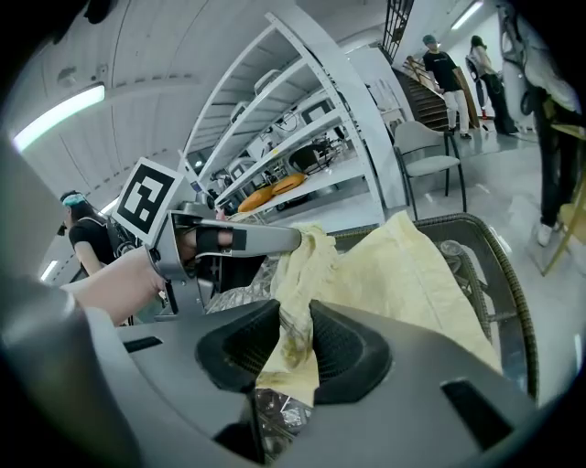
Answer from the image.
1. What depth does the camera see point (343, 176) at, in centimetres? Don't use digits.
ninety-four centimetres
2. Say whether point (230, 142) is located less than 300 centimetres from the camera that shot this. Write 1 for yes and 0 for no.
1
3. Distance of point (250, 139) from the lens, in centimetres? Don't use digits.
one hundred forty-nine centimetres
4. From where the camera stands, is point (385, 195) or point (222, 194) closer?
point (385, 195)
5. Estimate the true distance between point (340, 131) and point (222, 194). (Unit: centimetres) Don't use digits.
one hundred fifty-one centimetres
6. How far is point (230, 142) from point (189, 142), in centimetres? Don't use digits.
sixty-eight centimetres
